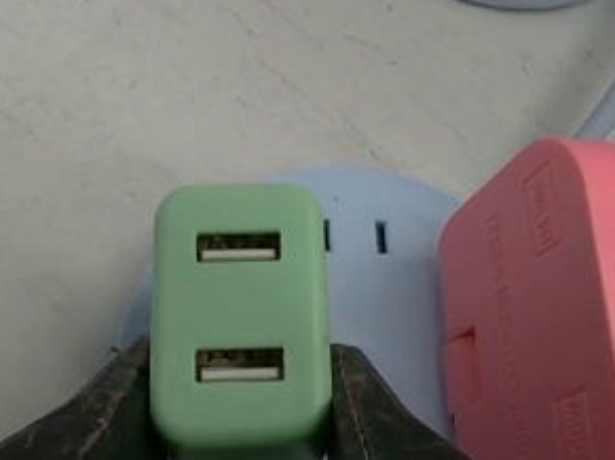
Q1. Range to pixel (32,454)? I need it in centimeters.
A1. 8.4cm.

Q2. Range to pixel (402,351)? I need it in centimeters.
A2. 17.0cm.

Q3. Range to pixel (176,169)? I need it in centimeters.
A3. 20.9cm.

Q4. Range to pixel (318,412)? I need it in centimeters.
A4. 11.4cm.

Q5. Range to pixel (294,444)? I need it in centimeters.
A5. 9.4cm.

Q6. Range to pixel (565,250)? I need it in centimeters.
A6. 13.2cm.

